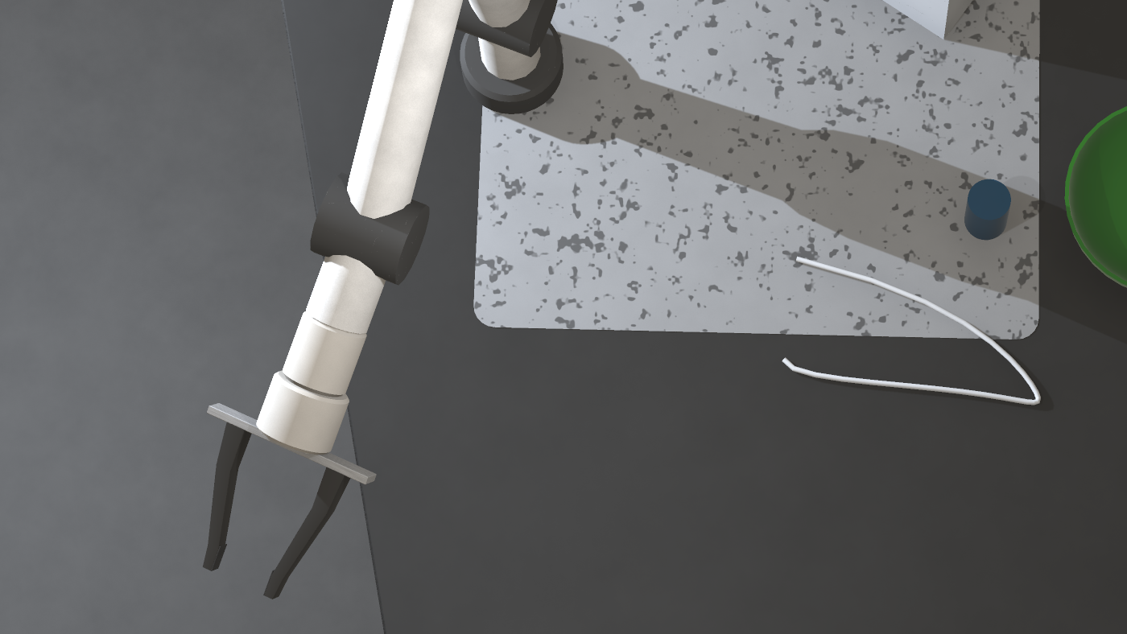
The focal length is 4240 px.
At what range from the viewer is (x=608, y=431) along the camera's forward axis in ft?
10.48

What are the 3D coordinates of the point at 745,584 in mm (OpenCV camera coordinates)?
(135, 199, 3154)

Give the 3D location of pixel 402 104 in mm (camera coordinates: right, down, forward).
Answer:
(-110, -145, 2895)

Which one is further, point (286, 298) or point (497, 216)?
point (286, 298)

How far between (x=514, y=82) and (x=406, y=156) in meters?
0.34

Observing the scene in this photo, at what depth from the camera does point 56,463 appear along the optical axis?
4.16 meters

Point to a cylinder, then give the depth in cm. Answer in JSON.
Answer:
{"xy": [987, 209], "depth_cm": 318.4}

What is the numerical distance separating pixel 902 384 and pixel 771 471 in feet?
0.39

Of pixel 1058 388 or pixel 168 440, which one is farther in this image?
pixel 168 440

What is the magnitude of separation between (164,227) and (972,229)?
1.23m

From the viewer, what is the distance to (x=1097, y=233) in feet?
10.54

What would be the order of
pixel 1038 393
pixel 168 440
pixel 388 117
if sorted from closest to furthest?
pixel 388 117 → pixel 1038 393 → pixel 168 440

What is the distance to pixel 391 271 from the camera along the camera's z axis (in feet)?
9.64

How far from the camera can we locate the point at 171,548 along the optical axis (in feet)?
13.54

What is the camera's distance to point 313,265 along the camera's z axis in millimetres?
4210

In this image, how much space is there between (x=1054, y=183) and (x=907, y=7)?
17.7 centimetres

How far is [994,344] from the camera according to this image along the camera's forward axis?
10.493 feet

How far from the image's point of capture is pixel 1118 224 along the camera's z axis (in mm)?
3223
